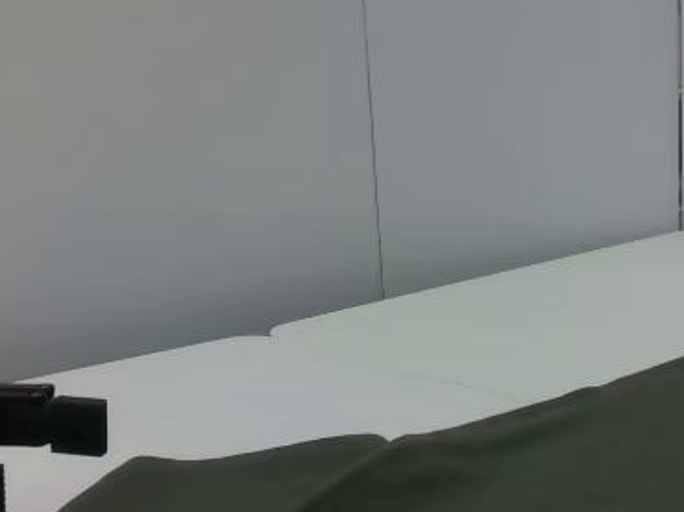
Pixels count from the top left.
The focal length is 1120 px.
Assess if pixel (548,45) is at a larger distance from the camera than pixel (660,372).
yes
I want to know how far pixel (252,167) is from the camera. I need it in millimetres. No need to be exact.
It's 1077 mm away.
Would pixel (21,429) be more than 1100 mm from the camera in this shot?
no
